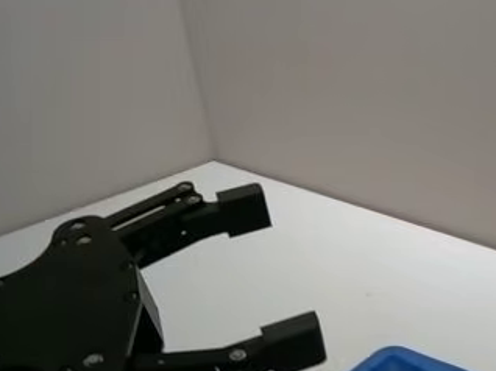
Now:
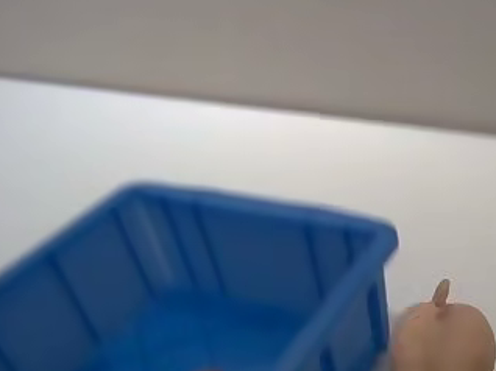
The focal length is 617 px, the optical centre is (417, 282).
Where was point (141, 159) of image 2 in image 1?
[372, 284]
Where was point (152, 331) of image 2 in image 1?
out of view
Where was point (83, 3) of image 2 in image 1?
[342, 129]
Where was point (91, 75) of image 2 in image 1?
[332, 186]
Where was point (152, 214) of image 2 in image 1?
out of view
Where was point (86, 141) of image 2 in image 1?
[325, 254]
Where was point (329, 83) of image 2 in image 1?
out of view
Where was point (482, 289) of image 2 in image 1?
out of view
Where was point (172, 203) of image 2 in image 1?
out of view
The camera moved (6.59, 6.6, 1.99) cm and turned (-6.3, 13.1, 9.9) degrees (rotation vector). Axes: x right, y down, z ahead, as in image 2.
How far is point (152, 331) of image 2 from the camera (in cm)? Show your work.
Match in image 1: out of view, so can't triangulate
Depth: about 36.2 cm
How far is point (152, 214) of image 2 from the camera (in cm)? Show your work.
Match in image 1: out of view, so can't triangulate
Depth: about 36.1 cm
